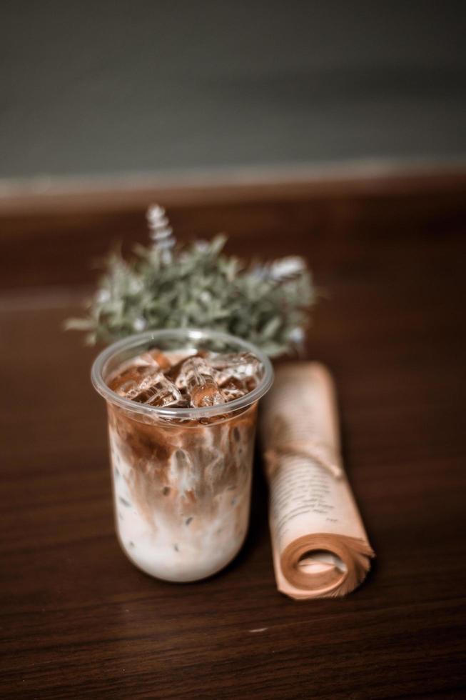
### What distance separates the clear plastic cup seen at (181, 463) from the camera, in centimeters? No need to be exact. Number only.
46

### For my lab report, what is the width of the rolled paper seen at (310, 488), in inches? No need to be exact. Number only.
2

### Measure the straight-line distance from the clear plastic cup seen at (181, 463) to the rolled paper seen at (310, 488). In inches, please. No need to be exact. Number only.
3

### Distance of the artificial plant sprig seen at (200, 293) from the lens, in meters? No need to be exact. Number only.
0.57

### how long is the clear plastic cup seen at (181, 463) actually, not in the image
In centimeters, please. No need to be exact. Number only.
13

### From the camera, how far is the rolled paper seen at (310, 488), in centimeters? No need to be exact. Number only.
51

